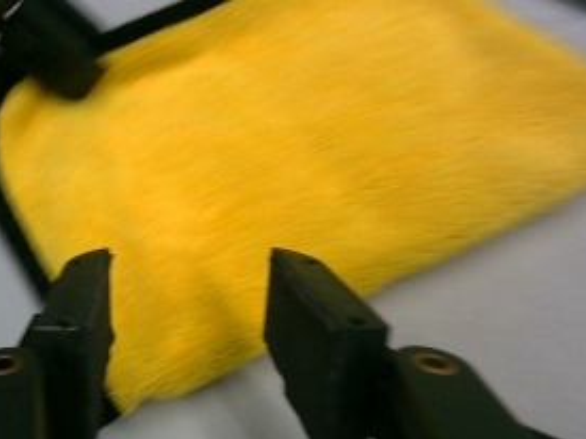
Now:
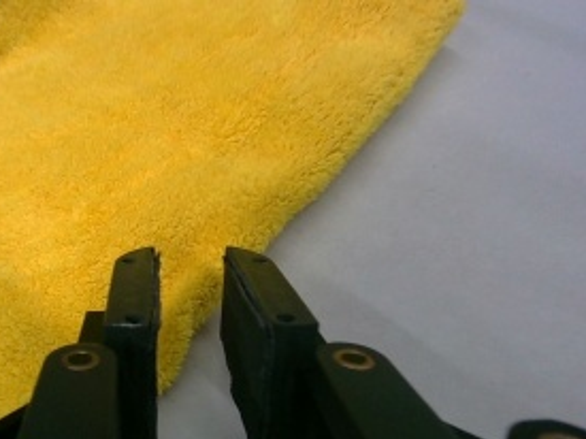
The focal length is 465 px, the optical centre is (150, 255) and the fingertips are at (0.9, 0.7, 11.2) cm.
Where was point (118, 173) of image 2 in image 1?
[257, 190]
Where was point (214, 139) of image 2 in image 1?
[348, 187]
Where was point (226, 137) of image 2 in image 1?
[361, 189]
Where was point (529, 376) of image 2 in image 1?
out of view
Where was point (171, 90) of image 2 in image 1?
[327, 133]
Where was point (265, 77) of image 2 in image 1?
[419, 148]
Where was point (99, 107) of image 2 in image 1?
[259, 128]
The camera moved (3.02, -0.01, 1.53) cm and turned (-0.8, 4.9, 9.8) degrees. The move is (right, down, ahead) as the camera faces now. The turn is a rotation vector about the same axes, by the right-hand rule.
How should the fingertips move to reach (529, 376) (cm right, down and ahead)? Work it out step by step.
Match in image 1: out of view, so can't triangulate
Depth by eye ≈ 10.8 cm
Right of the camera = (x - centre x) * depth / focal length = (529 - 150) * 10.8 / 465 = 8.8 cm
Down from the camera = (y - centre y) * depth / focal length = (376 - 255) * 10.8 / 465 = 2.8 cm
From the fingertips = (right, down, depth) - fingertips = (8.8, 2.8, 10.8) - (0.9, 0.7, 11.2) = (7.9, 2.1, -0.4) cm
Between the fingers? no
